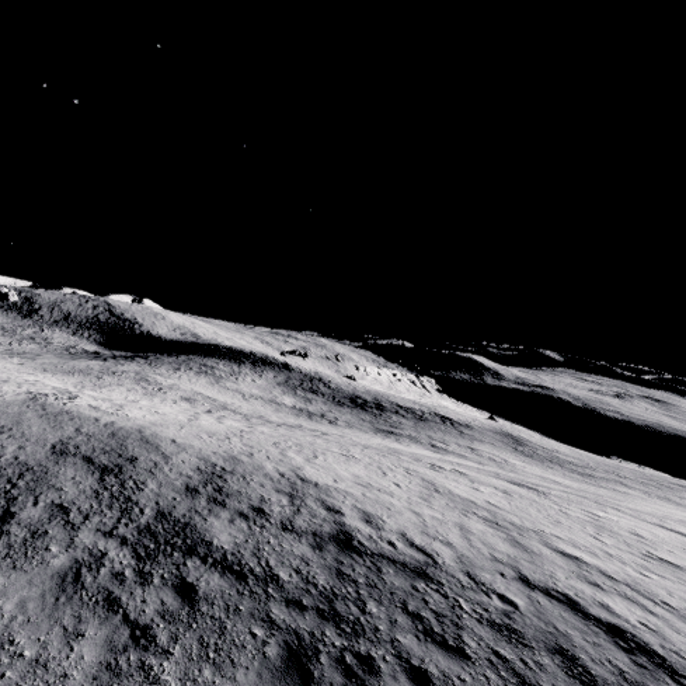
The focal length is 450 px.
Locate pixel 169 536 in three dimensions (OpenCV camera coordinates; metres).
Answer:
(-3.71, 4.13, 9.14)

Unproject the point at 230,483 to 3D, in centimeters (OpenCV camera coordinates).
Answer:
(-322, 401, 1239)

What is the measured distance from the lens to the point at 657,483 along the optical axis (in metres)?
54.1

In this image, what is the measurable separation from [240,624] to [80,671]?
2.42 meters

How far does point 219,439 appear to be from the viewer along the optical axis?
55.3 feet

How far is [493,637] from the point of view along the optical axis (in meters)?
8.47

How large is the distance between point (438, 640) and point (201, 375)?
2340 inches

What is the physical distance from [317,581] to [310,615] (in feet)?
3.15

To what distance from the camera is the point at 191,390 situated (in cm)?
4726

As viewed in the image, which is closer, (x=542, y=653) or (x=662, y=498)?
(x=542, y=653)

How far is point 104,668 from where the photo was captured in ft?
19.3

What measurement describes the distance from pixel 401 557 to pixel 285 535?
9.03ft

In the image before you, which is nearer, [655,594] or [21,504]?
[21,504]

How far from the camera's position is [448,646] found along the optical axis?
314 inches

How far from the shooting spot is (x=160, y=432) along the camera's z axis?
1533cm

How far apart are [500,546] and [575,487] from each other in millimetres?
33843

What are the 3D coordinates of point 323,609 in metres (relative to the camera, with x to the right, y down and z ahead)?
(-0.40, 4.88, 8.11)

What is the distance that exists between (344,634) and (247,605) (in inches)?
68.5

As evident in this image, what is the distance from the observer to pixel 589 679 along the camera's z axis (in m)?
8.02

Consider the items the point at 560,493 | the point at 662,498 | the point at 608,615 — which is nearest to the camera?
the point at 608,615

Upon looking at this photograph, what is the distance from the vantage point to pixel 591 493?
1539 inches

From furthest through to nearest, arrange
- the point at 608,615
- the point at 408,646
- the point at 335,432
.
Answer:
the point at 335,432
the point at 608,615
the point at 408,646

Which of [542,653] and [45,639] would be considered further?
[542,653]
